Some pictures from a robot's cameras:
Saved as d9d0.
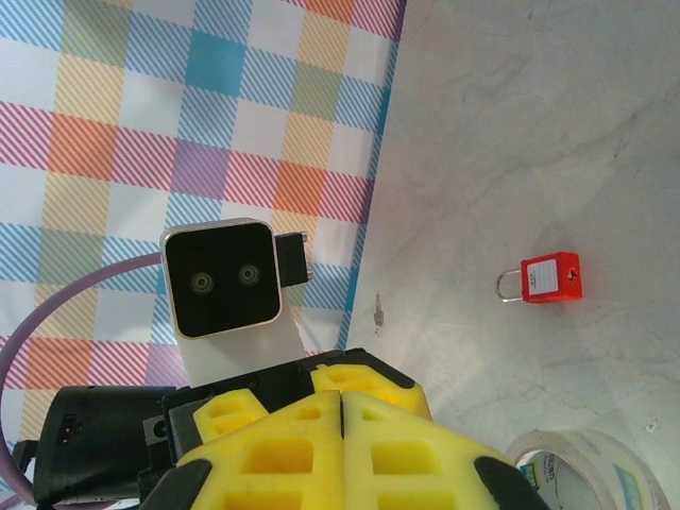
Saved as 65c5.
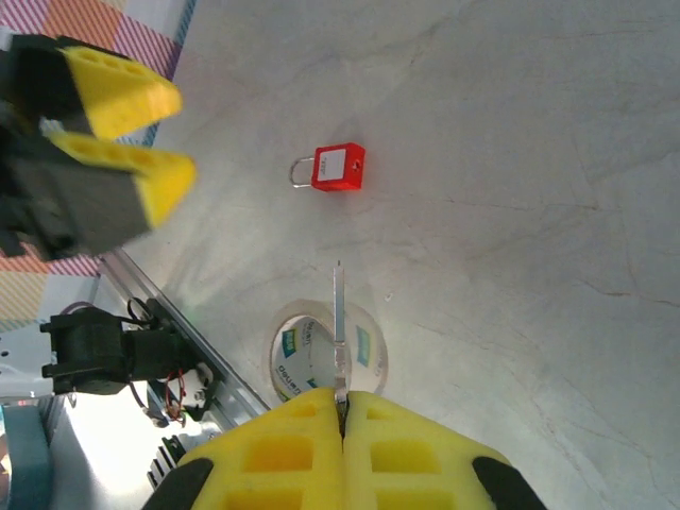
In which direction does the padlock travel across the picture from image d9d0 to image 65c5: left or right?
Left
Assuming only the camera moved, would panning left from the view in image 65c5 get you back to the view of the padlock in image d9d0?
Yes
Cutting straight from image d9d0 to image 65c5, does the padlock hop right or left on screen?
Left
